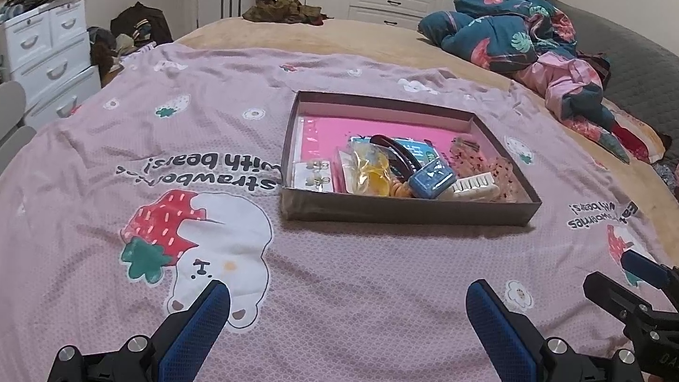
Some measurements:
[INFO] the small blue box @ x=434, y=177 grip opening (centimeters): 3.2
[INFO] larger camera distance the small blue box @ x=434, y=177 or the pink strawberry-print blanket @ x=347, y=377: small blue box
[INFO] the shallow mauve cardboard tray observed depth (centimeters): 26.8
